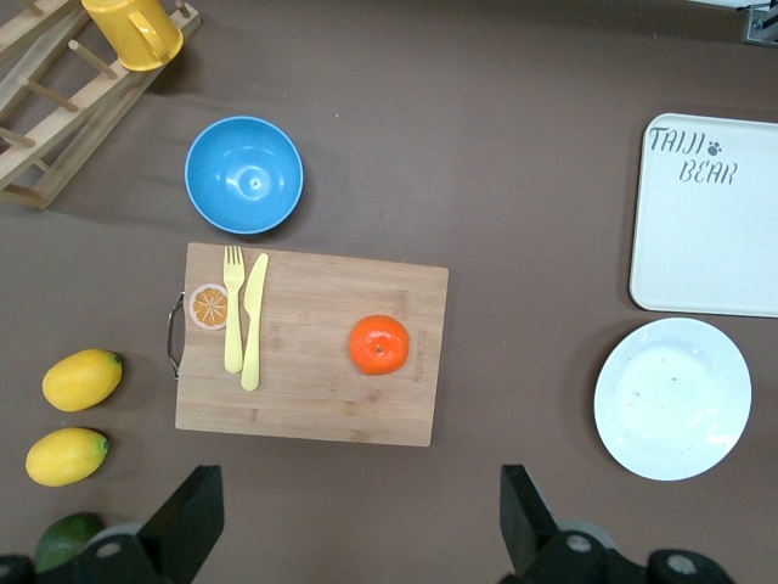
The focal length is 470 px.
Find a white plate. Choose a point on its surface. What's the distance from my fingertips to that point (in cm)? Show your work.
Where the fingertips would meet: at (363, 475), depth ≈ 16.4 cm
White plate: at (672, 399), depth ≈ 65.9 cm
Ahead = object depth − fingertip depth = 65.9 − 16.4 = 49.5 cm
Right of the fingertips ≈ 40.5 cm
Down from the fingertips ≈ 8.2 cm
Straight-line distance = √(ahead² + right² + down²) = √(49.5² + 40.5² + 8.2²) = 64.5 cm
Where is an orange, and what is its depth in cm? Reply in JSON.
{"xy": [379, 346], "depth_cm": 54.8}
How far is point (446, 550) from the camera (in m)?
0.643
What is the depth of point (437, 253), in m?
0.620
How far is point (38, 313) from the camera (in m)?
0.581
